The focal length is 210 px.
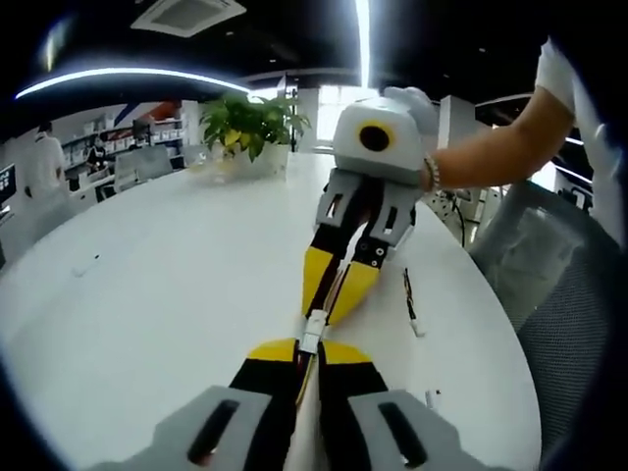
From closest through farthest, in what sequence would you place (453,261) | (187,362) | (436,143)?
(187,362), (453,261), (436,143)

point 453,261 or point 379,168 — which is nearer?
point 379,168

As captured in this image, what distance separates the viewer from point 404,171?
145 millimetres

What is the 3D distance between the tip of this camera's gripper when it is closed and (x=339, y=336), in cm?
4.1

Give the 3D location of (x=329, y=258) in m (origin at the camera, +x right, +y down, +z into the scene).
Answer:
(0.013, 0.010, 0.146)

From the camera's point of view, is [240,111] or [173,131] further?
[173,131]

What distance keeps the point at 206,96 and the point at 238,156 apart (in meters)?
6.770

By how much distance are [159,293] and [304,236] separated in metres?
0.206

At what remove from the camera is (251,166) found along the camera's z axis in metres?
0.619

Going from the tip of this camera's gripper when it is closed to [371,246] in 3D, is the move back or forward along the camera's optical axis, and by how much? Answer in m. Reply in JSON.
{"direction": "forward", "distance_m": 0.020}

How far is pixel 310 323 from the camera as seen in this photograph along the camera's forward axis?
0.131m

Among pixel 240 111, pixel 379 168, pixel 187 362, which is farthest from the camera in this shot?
pixel 240 111

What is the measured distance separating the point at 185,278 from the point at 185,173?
947mm

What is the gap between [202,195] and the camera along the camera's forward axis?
1.604ft

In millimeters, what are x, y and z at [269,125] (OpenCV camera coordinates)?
(-132, -374, 566)

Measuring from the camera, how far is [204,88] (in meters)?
4.122

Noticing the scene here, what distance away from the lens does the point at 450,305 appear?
176 millimetres

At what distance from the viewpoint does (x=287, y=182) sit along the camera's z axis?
2.009 feet

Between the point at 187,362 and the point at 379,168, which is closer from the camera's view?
the point at 187,362

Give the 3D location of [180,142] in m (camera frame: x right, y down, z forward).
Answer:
(-3.888, -3.005, 4.694)

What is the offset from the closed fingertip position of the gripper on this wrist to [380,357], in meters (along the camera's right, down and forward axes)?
(0.054, 0.034, 0.007)

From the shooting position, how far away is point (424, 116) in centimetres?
12.8

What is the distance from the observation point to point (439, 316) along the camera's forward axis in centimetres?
16.4

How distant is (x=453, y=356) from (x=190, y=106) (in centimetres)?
747.8

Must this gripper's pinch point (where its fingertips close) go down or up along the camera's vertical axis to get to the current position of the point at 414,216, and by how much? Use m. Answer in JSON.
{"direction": "up", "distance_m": 0.075}

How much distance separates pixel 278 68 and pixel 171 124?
133.54 inches

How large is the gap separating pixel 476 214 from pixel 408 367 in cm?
410.3
